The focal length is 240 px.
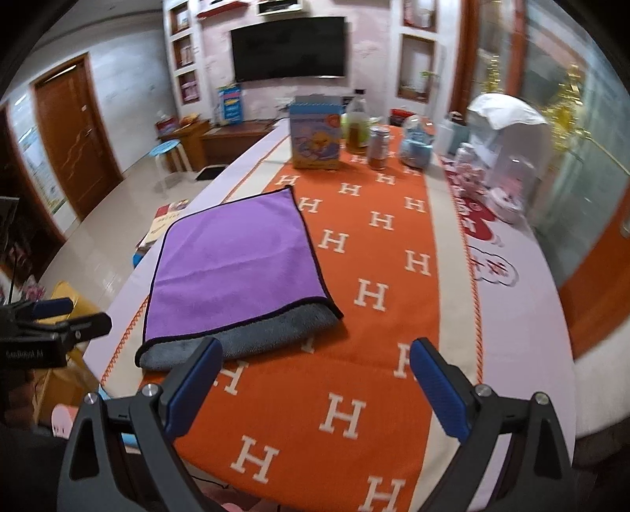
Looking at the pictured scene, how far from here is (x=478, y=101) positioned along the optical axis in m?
0.522

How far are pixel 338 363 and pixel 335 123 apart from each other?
1.632 ft

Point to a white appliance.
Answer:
(508, 133)

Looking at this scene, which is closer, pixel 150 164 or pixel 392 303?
pixel 392 303

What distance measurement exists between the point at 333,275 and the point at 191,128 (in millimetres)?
2455

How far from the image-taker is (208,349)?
10.1cm

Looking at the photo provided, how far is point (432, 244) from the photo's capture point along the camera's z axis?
410 mm

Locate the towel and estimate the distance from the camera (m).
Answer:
(232, 268), 0.372 m

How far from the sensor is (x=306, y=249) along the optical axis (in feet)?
1.298

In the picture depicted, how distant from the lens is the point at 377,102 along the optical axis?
174.1cm

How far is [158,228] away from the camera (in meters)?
0.735

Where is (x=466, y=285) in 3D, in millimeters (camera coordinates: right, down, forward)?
(255, 25, 351)

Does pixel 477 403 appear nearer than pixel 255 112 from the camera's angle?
Yes

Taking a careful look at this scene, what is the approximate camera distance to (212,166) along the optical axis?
224.4cm

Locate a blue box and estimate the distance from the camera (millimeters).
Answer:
(315, 133), 508 millimeters

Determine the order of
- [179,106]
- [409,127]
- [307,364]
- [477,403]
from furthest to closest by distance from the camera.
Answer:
[179,106] > [409,127] > [307,364] > [477,403]

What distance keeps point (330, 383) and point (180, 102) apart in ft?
10.159

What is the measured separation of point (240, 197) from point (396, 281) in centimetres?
37.7

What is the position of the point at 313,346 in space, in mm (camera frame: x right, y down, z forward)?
(-3, 96, 296)

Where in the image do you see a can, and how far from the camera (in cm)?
[378,145], 53.4 cm

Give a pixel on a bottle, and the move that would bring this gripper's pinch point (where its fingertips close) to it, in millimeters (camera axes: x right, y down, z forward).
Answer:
(356, 126), offset (112, -442, 454)

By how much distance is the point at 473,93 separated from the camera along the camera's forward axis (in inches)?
37.73
